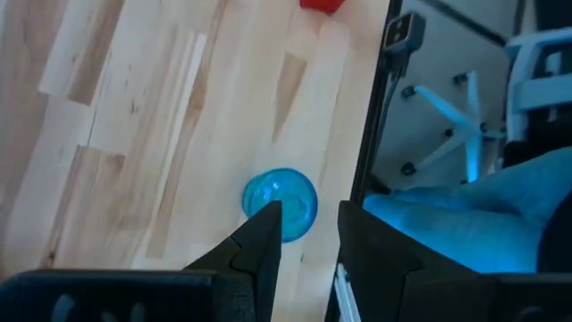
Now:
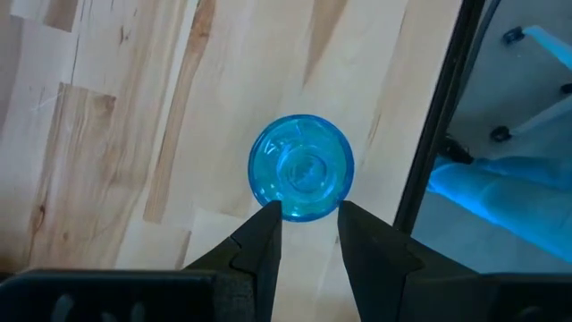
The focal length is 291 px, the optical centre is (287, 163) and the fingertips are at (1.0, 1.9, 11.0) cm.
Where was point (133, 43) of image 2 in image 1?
[142, 114]
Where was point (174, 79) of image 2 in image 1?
[175, 141]
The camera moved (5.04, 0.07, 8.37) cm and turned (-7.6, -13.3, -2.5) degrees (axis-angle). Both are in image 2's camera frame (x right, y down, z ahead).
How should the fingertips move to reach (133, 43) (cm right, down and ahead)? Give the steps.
Same point in image 1: (142, 114)
Lens distortion: small
Without the rotation = (142, 114) rotated by (7.6, 13.3, 2.5) degrees = (219, 74)
Disparity in x = 219 - 133 = 86 px
Pixels from centre = 219 - 287 = -68 px
Depth = (focal length · move right - pixels from centre · move ahead) / disparity = (291 · 5.04 - (-68) · 8.37) / 86 = (1466.64 - (-569.16)) / 86 = 2035.8 / 86 = 23.7 cm
Right of the camera ≈ -12.7 cm
Down from the camera ≈ -9.9 cm
Offset = (right, down, depth) - fingertips = (-12.7, -9.9, 23.7) - (1.0, 1.9, 11.0) = (-13.7, -11.8, 12.7) cm
Between the fingers? no
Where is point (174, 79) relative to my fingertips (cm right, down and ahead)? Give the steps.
Same point in image 1: (175, 141)
Lens distortion: small
Without the rotation = (175, 141) rotated by (7.6, 13.3, 2.5) degrees = (248, 101)
Disparity in x = 248 - 174 = 74 px
Pixels from centre = 248 - 287 = -39 px
Depth = (focal length · move right - pixels from centre · move ahead) / disparity = (291 · 5.04 - (-39) · 8.37) / 74 = (1466.64 - (-326.43)) / 74 = 1793.07 / 74 = 24.2 cm
Right of the camera = (x - centre x) · depth / focal length = (174 - 287) · 24.2 / 291 = -9.4 cm
Down from the camera = (y - centre y) · depth / focal length = (79 - 163) · 24.2 / 291 = -7.0 cm
Offset = (right, down, depth) - fingertips = (-9.4, -7.0, 24.2) - (1.0, 1.9, 11.0) = (-10.4, -8.9, 13.2) cm
Between the fingers? no
